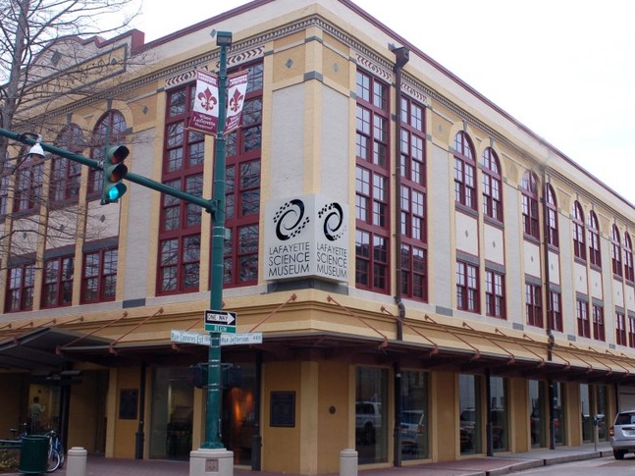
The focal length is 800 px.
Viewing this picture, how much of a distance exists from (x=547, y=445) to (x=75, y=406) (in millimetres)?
18881

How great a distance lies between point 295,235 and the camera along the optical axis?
21578 mm

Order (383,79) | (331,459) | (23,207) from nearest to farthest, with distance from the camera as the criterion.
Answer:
(331,459) < (383,79) < (23,207)

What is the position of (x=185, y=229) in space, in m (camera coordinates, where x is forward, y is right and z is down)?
(25.01, -4.12, -0.27)

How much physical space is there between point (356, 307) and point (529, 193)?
14933 millimetres

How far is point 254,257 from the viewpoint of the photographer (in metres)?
22.9

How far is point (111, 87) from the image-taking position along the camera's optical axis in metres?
26.0

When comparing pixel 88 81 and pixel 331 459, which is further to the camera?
pixel 88 81

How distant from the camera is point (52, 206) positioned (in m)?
23.9

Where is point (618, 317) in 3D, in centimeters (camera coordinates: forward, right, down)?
(4263, 1627, 429)

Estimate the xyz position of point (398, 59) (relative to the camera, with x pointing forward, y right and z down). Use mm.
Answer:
(25840, 2640, -5788)

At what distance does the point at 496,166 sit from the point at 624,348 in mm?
16742

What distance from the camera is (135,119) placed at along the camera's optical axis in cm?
2748

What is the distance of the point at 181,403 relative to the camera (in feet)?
79.3

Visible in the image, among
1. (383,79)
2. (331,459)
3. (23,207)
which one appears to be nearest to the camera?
(331,459)

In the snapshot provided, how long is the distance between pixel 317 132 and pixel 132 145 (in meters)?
8.03

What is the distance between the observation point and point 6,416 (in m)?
30.6

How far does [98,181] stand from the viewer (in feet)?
93.4

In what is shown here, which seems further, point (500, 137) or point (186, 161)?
point (500, 137)

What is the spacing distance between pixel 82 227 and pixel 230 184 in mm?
6138

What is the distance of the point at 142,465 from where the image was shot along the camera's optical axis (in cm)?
2249

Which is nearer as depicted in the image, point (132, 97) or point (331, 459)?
point (331, 459)

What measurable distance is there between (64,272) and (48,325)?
1969 millimetres
